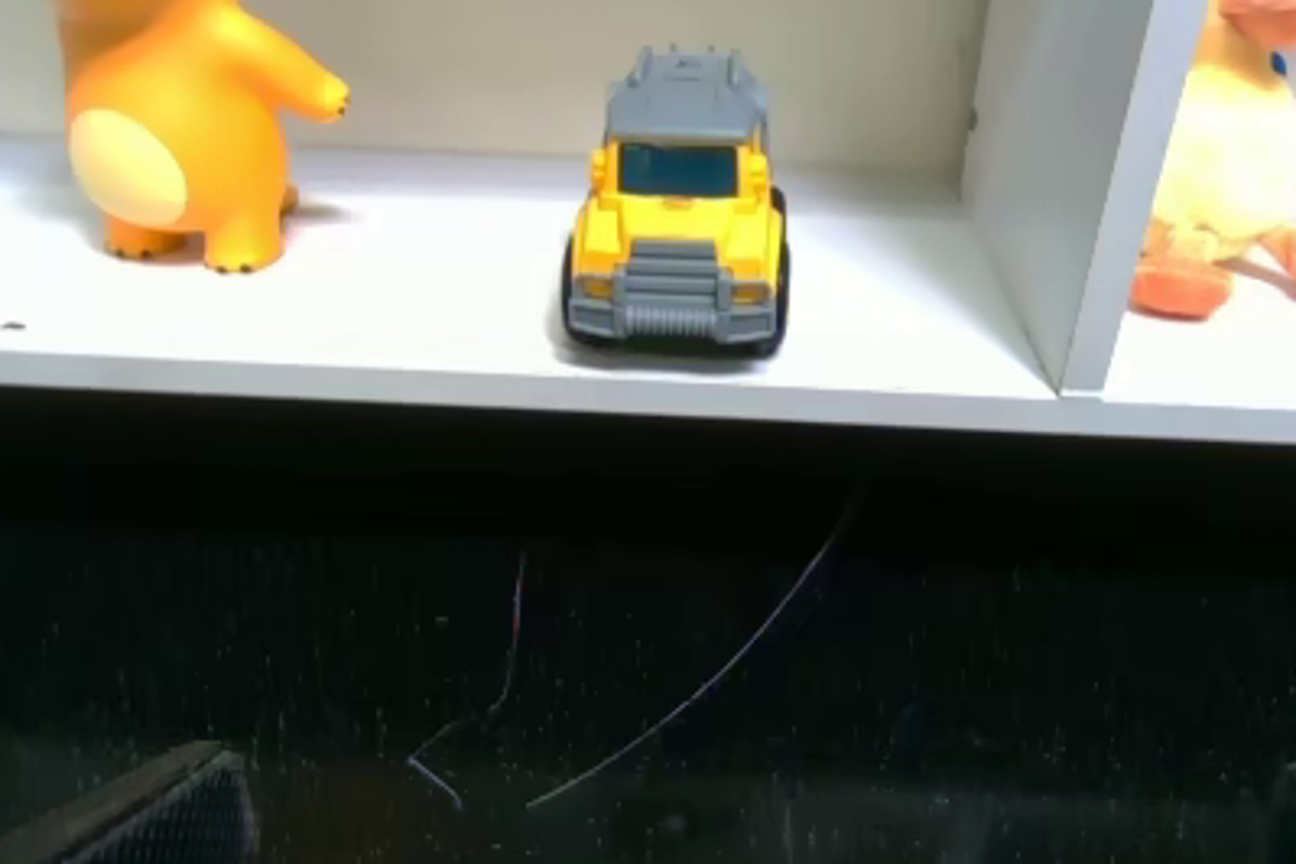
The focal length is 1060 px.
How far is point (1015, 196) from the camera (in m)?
0.343
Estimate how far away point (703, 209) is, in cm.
27.6
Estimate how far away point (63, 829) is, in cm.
8.5
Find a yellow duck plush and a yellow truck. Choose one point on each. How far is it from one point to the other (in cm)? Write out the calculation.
Yellow duck plush: at (1239, 141), depth ≈ 33.9 cm
Yellow truck: at (673, 258), depth ≈ 27.1 cm
Gap in the image plane ≈ 19.0 cm
Depth gap = 33.9 − 27.1 = 6.8 cm
Distance = √(gap in the image plane² + depth gap²) = √(19.0² + 6.8²) = 20.2 cm
